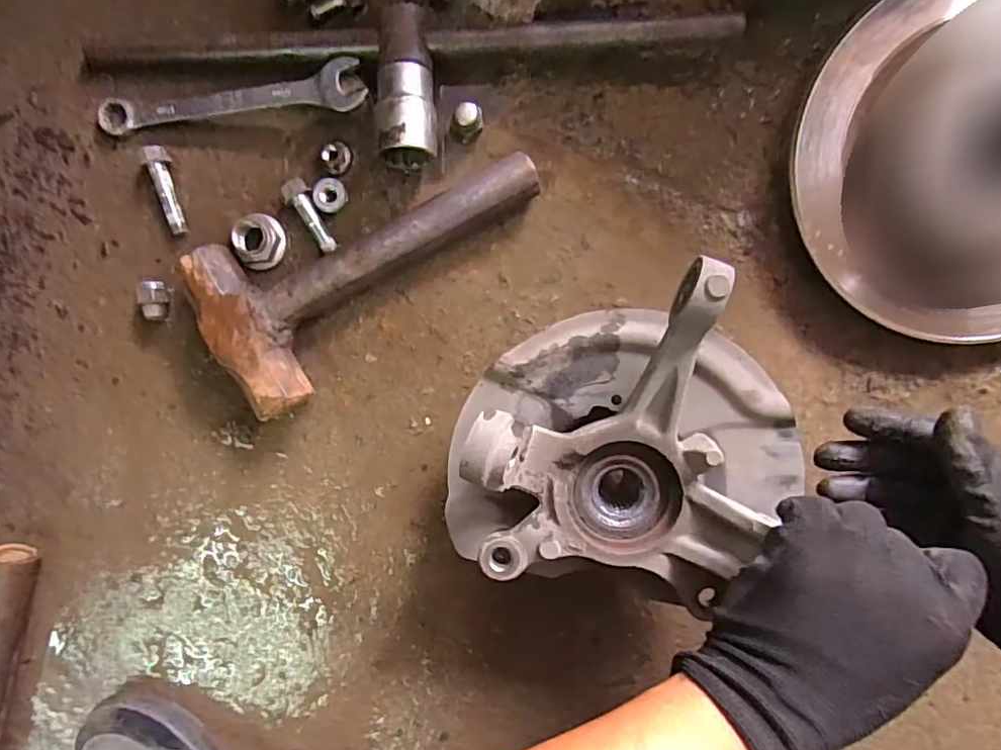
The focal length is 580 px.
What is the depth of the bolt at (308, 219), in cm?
43.0
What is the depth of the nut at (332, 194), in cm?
42.8
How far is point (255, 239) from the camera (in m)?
0.419
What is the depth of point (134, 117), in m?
0.411
